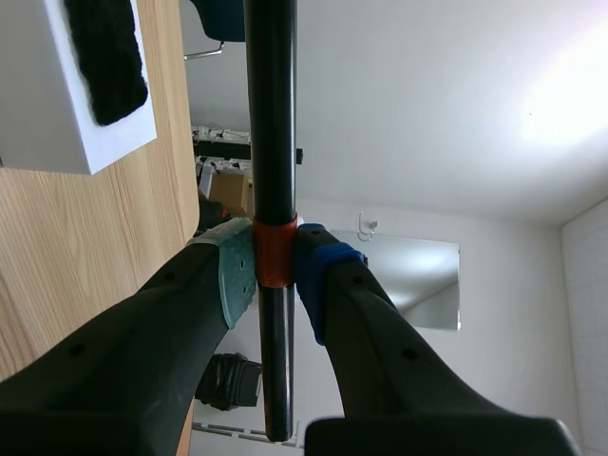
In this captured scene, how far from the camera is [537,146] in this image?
180.5 cm

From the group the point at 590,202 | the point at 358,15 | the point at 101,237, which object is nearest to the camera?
the point at 101,237

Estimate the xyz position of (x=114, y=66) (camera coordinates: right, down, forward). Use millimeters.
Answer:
(-155, -127, 291)

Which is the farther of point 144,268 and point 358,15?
point 358,15

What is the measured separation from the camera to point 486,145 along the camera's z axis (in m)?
1.861

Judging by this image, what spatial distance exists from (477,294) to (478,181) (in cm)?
79.6

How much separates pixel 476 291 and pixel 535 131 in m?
1.191

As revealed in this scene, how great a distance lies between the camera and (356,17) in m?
1.285

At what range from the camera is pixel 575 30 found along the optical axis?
1.217m

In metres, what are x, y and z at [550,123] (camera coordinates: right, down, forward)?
(1.075, -0.460, 1.641)

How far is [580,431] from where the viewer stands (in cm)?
220.0

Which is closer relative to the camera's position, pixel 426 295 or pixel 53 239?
pixel 53 239

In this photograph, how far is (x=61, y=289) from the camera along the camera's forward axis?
0.379 meters

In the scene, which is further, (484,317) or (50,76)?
(484,317)

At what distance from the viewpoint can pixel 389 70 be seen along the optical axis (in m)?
1.495

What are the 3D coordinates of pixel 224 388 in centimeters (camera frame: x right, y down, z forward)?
(-48.9, 93.0, 211.6)

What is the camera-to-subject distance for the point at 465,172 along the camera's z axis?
6.954ft

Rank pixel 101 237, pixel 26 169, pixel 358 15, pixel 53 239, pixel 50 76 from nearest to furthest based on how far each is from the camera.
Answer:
pixel 50 76
pixel 26 169
pixel 53 239
pixel 101 237
pixel 358 15

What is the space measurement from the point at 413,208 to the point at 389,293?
0.623 m

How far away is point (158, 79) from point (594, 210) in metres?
2.621

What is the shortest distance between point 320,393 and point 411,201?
1388 millimetres

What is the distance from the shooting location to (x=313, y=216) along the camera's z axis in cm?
271.0

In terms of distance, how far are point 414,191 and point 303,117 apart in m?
0.959
